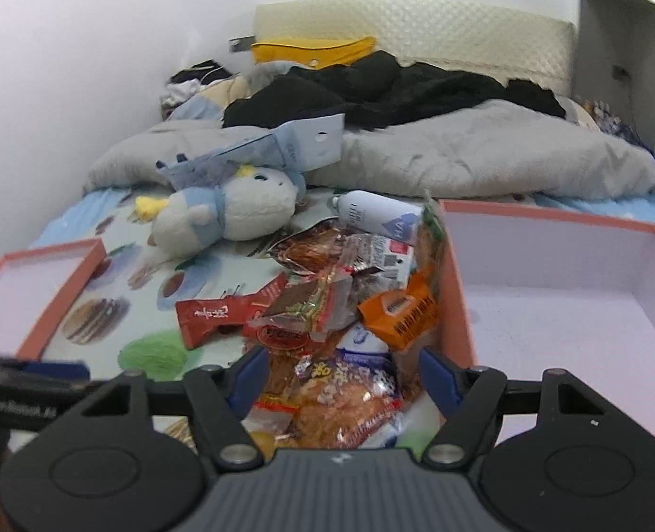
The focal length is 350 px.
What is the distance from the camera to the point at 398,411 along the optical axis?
0.924 feet

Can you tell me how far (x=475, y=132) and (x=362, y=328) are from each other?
0.554 metres

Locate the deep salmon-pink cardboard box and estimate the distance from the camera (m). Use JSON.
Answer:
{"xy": [576, 306], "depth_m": 0.377}

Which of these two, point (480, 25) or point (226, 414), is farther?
point (480, 25)

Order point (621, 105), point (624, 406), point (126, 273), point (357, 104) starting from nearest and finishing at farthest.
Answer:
point (624, 406)
point (126, 273)
point (357, 104)
point (621, 105)

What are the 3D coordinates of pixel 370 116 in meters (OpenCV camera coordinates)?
(0.092, -0.329, 0.726)

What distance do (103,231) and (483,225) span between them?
67.3 cm

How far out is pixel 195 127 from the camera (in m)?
0.962

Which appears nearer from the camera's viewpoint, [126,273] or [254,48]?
[126,273]

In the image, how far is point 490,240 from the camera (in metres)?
0.391

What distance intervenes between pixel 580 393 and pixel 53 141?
1537mm

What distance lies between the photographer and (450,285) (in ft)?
0.935

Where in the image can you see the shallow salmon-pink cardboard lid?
(28, 297)

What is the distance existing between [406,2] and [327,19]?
0.425 meters

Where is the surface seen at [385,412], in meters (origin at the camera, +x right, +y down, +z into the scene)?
(0.048, 0.122, 0.275)

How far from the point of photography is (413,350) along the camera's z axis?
29.4 cm

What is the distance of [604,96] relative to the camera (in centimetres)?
141.3

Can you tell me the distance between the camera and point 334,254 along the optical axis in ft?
1.510

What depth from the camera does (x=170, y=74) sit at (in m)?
1.679
